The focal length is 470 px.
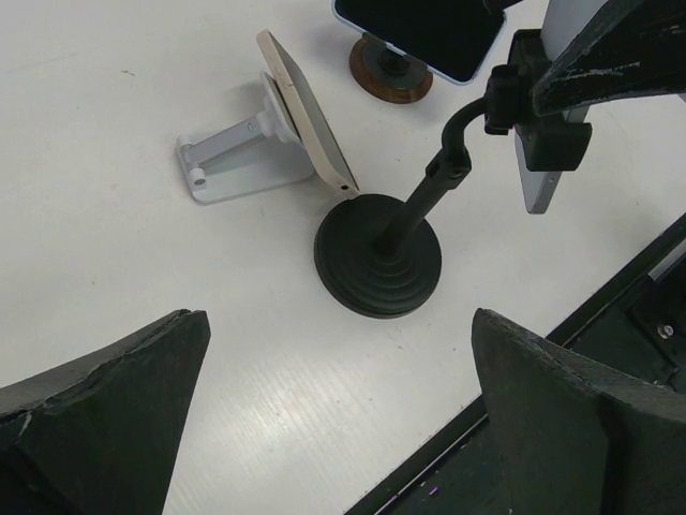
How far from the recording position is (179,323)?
129mm

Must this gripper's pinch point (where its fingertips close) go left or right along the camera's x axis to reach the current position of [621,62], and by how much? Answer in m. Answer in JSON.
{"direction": "right", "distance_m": 0.100}

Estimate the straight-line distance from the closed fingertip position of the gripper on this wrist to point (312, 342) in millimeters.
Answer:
220

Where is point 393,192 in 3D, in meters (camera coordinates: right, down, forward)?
(0.048, -0.061, 0.440)

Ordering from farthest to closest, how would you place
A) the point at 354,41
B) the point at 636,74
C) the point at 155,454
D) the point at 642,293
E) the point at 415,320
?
the point at 354,41, the point at 642,293, the point at 415,320, the point at 636,74, the point at 155,454

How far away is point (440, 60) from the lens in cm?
42.9

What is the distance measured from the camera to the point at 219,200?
15.22 inches

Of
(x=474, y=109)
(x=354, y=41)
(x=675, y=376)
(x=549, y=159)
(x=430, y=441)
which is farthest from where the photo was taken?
(x=354, y=41)

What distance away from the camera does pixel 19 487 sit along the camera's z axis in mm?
65

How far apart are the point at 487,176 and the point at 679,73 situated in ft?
1.037

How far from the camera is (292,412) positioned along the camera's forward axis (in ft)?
1.110

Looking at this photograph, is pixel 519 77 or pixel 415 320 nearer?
pixel 519 77

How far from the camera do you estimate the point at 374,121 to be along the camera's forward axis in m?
0.469

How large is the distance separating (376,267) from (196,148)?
6.90 inches

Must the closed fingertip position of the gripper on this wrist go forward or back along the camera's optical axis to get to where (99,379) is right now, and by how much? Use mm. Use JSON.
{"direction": "back", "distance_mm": 61}

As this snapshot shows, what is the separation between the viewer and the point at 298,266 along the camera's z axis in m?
0.386

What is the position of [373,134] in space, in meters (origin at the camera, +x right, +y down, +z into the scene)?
(0.030, -0.122, 0.462)

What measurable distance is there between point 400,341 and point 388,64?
291 mm

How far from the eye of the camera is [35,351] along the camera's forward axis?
0.313 meters

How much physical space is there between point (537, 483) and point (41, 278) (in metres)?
0.352

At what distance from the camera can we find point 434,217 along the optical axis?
0.439m

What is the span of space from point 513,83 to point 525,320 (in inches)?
10.14

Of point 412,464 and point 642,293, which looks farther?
point 642,293

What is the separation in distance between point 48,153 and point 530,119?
361mm

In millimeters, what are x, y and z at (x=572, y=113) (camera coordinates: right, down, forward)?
(99, -62, 201)

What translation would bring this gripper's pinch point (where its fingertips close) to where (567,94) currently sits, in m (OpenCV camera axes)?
(0.086, -0.080, 0.023)
